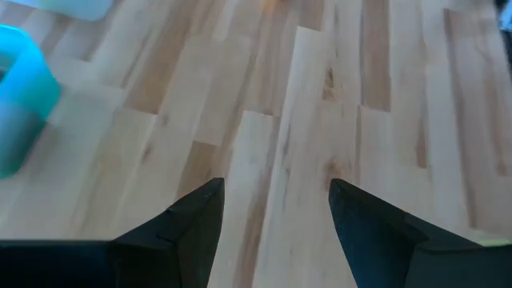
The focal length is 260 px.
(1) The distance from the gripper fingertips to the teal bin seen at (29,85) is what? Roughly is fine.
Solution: around 10 inches
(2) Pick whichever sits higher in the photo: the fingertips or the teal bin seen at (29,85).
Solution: the teal bin seen at (29,85)
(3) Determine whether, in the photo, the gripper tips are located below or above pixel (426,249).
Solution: above
